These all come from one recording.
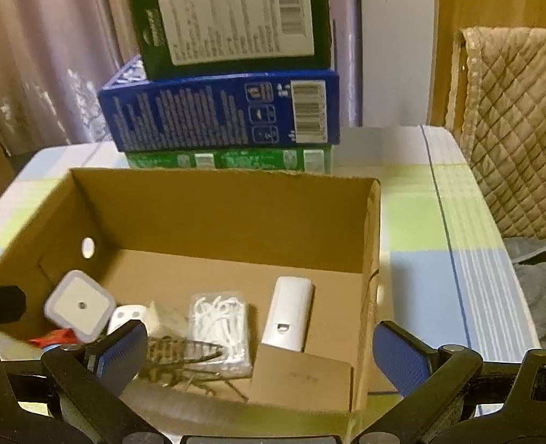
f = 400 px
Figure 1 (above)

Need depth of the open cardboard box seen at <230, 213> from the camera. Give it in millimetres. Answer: Roughly 409 mm.
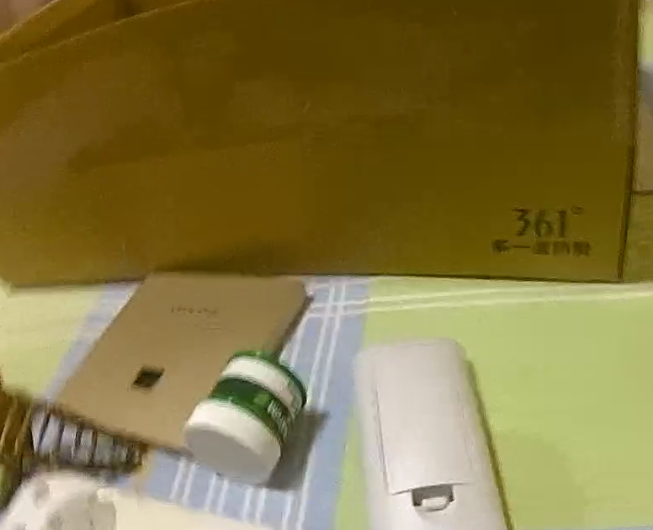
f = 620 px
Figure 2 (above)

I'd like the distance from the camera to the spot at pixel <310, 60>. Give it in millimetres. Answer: Its depth is about 206 mm.
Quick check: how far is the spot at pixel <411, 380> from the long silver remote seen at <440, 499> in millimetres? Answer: Roughly 59 mm.
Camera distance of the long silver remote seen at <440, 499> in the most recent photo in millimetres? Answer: 141 mm, roughly.
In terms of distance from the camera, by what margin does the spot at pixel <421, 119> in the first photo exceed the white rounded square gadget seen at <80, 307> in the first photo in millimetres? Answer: 300 mm farther.
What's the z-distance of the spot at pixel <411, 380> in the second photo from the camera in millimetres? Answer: 196 mm.
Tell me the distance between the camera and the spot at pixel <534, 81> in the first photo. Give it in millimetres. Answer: It's 510 mm away.
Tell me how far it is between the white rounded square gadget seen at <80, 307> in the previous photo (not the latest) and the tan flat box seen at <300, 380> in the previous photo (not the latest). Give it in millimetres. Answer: Around 236 mm, point to point.
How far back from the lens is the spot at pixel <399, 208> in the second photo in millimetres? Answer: The camera is 238 mm from the spot at pixel <399, 208> in the second photo.
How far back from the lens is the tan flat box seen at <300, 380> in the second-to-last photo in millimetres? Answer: Somewhere near 328 mm.
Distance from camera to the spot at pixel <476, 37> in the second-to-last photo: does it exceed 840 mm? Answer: nope
